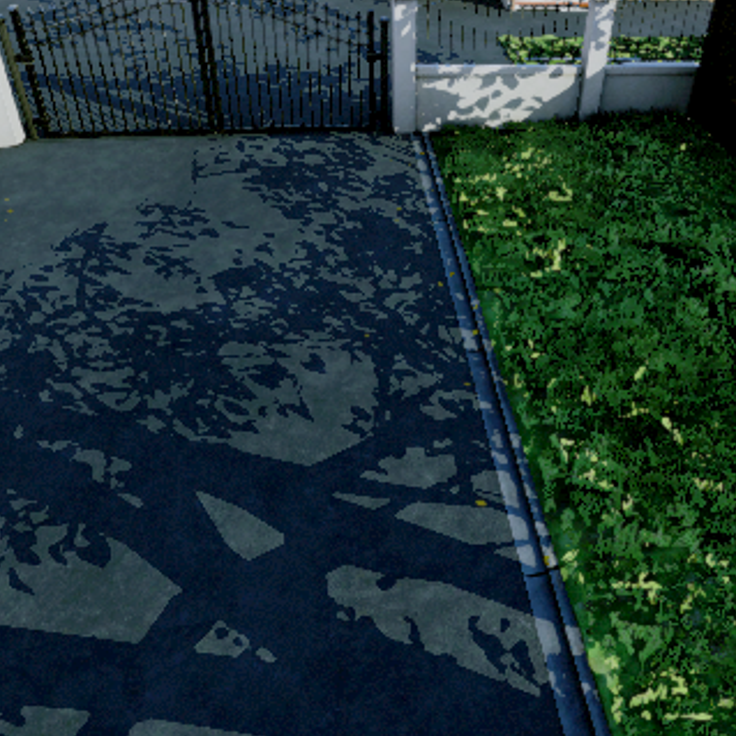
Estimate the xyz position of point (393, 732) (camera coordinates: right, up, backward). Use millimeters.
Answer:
(248, -2492, -5806)

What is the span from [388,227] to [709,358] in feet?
15.5

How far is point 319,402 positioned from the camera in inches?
318

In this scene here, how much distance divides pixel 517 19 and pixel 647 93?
21.0 ft

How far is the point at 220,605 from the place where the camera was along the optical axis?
6566 millimetres

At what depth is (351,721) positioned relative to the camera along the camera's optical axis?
19.3ft

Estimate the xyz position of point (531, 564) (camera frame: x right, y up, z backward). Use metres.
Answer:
(1.46, -1.64, -6.65)

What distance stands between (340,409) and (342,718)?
293 centimetres

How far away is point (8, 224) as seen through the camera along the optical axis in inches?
419

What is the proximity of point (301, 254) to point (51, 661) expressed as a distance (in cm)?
531

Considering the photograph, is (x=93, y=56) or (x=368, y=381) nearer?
(x=368, y=381)

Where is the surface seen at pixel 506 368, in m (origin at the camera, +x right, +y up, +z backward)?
(1.58, 0.04, -8.25)

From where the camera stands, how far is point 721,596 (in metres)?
6.23

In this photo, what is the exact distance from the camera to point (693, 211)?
1026 centimetres

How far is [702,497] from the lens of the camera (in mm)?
6904

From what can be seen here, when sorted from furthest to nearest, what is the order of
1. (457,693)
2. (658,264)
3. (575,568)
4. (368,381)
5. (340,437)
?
(658,264)
(368,381)
(340,437)
(575,568)
(457,693)

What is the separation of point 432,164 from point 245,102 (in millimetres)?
4169

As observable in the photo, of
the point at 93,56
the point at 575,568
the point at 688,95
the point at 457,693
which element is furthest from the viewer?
the point at 93,56

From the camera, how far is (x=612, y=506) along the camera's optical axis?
6.83 metres

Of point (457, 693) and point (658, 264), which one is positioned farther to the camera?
point (658, 264)

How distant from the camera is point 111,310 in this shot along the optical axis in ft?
30.4

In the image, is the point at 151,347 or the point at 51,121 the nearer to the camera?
the point at 151,347

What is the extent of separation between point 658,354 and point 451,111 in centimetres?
639
